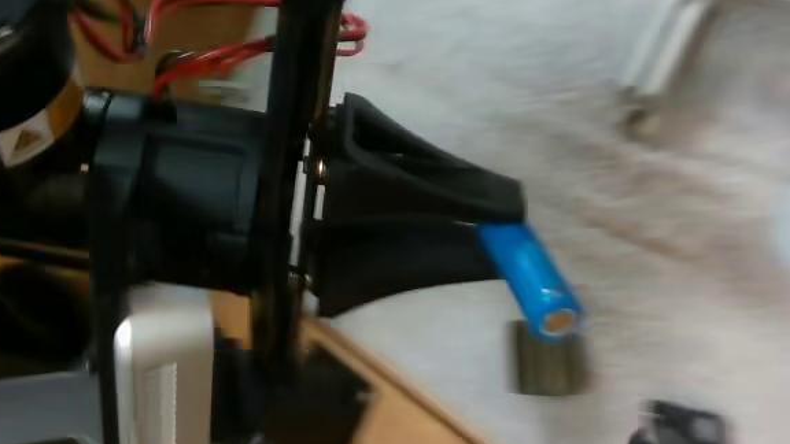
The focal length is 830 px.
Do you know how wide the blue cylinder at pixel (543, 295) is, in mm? ~17 millimeters.
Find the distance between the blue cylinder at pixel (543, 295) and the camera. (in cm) ~27.9 centimeters.
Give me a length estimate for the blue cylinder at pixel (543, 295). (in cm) ~4.4 centimeters.
